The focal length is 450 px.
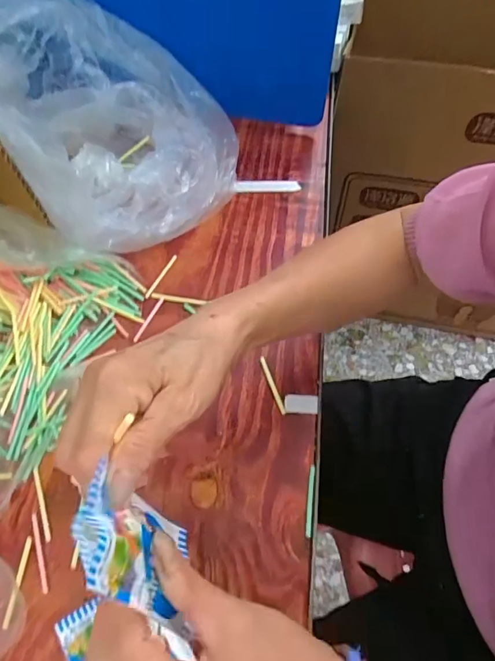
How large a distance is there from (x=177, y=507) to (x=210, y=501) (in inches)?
1.12

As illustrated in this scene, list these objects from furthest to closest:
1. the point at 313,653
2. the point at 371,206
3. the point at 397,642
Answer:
the point at 371,206 > the point at 397,642 > the point at 313,653

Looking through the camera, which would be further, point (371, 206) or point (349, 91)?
point (371, 206)

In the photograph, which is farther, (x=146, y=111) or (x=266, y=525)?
(x=146, y=111)

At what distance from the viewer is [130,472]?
0.233m

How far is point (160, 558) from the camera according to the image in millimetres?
232

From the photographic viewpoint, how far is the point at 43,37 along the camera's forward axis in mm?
506

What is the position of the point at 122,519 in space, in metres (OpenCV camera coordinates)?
(-0.061, 0.093, 0.222)

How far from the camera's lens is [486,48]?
920mm

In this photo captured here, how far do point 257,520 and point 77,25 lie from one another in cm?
56.5

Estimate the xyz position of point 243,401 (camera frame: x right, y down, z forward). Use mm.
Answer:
(-4, 67, 428)

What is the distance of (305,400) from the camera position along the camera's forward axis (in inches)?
16.90

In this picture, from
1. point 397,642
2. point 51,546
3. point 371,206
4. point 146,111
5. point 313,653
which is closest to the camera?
point 313,653

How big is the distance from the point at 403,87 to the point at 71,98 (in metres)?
0.521

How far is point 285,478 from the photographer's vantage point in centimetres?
39.5

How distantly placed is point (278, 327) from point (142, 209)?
0.827 feet

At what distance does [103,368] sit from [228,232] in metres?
0.326

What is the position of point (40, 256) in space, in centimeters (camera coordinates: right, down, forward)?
(-21.1, -7.5, 46.0)

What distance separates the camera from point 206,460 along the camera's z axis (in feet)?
1.317

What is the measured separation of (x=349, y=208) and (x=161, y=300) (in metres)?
0.552

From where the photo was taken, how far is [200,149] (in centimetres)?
53.7

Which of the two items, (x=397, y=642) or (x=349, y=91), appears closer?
(x=397, y=642)

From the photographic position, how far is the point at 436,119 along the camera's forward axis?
828 mm
